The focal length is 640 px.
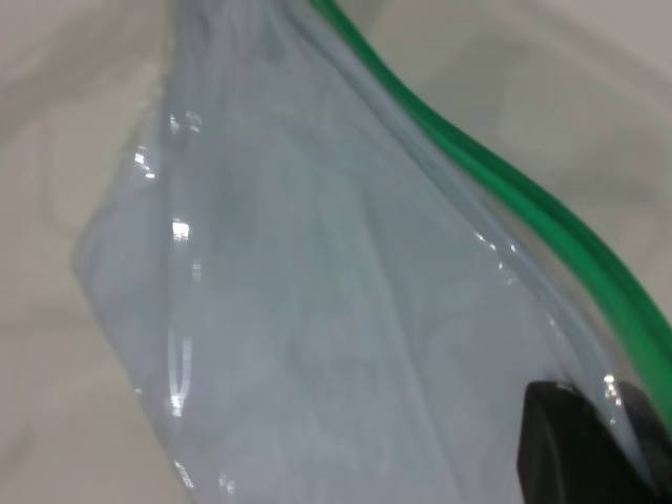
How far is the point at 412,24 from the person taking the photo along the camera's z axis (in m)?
0.321

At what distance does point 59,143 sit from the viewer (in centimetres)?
40.2

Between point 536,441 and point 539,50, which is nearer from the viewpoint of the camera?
point 536,441

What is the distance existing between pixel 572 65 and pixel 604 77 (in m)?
0.015

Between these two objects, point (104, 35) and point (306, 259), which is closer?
point (306, 259)

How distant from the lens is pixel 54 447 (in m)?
0.332

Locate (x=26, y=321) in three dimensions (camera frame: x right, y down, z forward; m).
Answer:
(-0.173, 0.037, 0.368)

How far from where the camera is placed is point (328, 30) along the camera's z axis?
0.311 m

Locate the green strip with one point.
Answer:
(494,177)

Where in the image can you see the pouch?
(315, 315)

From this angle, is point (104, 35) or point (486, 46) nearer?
point (486, 46)

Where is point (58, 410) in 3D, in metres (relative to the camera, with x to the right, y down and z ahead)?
(-0.142, 0.080, 0.338)

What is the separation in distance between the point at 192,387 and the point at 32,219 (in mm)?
177

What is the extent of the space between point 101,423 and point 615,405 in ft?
0.858

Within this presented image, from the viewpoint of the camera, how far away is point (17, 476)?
1.108 ft

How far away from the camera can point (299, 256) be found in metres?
0.288

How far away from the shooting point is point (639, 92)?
0.265m

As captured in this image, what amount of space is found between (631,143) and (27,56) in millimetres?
393

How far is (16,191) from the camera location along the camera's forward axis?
0.407 metres
